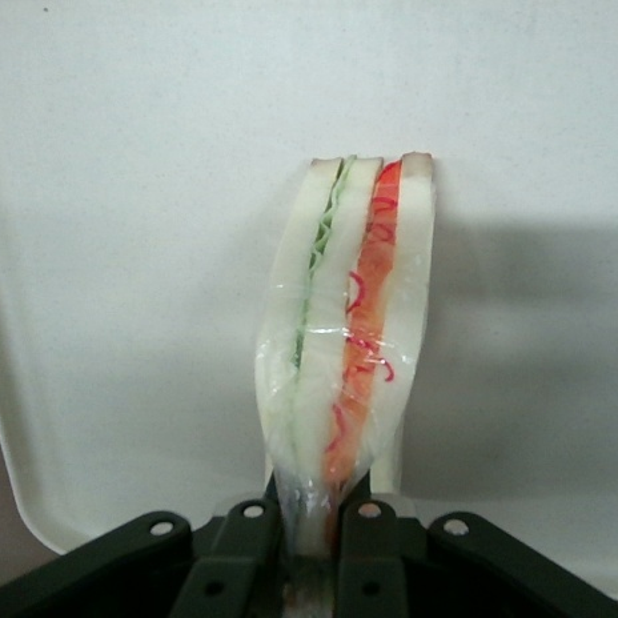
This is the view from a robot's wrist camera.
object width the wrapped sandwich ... 0.04 m
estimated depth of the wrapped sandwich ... 0.14 m
